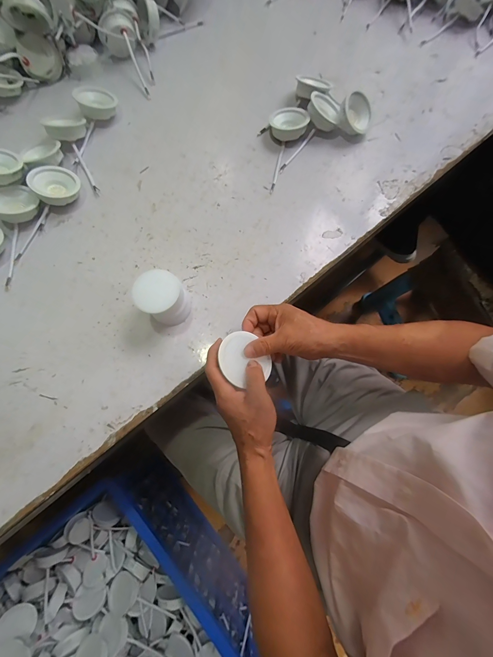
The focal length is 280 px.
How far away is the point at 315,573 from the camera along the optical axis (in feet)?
1.051

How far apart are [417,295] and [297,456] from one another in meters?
0.738

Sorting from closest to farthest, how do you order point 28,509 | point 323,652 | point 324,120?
point 323,652
point 28,509
point 324,120

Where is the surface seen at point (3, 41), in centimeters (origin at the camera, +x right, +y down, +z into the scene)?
(-42.6, -50.2, 49.2)

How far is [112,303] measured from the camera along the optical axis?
1.397ft

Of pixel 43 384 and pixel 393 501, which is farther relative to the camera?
pixel 43 384

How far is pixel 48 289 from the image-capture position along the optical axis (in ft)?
1.418

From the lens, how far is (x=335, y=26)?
623 millimetres

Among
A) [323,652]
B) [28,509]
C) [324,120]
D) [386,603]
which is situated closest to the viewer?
[386,603]

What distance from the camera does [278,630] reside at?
260 millimetres

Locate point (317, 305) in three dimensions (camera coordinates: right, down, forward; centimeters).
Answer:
(31.2, -9.9, 123.1)

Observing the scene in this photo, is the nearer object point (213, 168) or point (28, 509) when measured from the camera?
point (28, 509)

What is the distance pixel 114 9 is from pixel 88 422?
2.387 feet

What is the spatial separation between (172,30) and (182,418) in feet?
2.667

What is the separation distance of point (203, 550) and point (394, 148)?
1.120 meters

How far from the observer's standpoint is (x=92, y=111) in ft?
1.642

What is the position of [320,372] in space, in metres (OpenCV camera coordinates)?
(0.133, 0.078, 0.501)

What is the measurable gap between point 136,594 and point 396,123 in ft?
3.737

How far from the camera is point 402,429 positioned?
0.349 metres

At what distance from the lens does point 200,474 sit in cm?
47.3

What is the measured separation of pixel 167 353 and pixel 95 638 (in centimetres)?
66.7

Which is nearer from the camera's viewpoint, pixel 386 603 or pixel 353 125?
pixel 386 603

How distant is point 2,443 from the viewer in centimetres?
37.4
